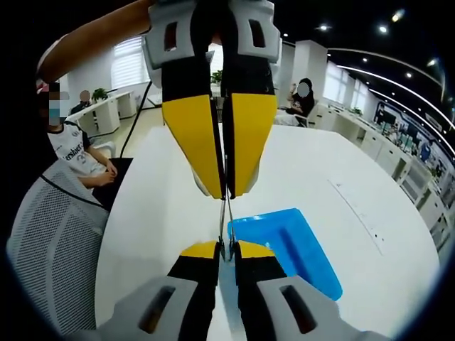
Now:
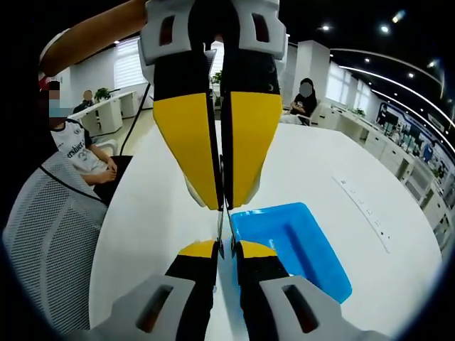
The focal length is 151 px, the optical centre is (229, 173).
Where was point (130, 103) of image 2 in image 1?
[127, 103]
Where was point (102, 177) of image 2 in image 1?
[100, 179]
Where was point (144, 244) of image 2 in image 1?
[147, 249]
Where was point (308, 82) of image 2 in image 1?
[305, 82]
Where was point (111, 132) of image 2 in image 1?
[108, 133]
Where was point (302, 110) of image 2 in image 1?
[299, 110]
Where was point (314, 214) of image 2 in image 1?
[309, 218]
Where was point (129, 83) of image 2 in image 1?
[126, 83]
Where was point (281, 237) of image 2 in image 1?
[277, 241]
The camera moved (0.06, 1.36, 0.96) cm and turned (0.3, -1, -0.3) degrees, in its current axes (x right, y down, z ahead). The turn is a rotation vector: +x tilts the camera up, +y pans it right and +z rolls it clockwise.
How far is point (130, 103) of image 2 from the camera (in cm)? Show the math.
In image 1: (127, 103)
Lens distortion: too large to triangulate
Estimated depth ≈ 300.5 cm
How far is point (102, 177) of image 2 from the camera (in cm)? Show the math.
In image 1: (100, 179)
Lens distortion: too large to triangulate
Estimated depth ≈ 53.6 cm
